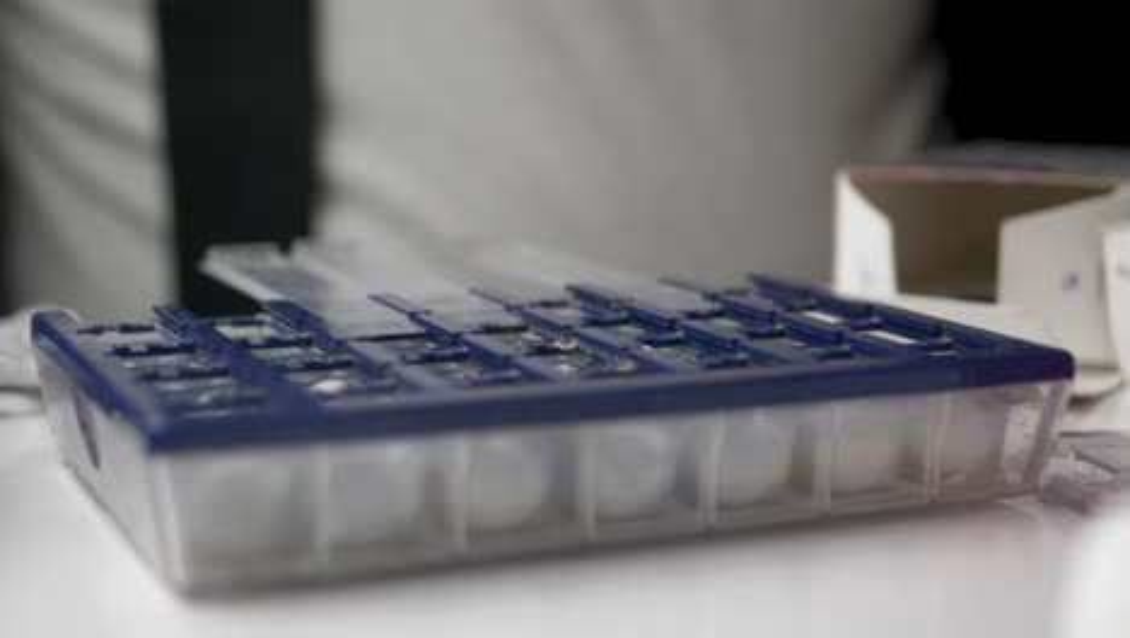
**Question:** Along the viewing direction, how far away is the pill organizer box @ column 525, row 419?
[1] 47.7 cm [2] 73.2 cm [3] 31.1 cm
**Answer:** 1

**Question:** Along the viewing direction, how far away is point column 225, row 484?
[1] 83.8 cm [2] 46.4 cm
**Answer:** 2

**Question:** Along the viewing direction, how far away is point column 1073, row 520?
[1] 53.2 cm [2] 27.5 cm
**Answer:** 1

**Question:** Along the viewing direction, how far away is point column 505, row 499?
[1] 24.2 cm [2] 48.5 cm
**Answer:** 2

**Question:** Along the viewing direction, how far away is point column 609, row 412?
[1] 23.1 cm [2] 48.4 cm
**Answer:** 2

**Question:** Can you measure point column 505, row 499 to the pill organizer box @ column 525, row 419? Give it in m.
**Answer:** 0.019 m

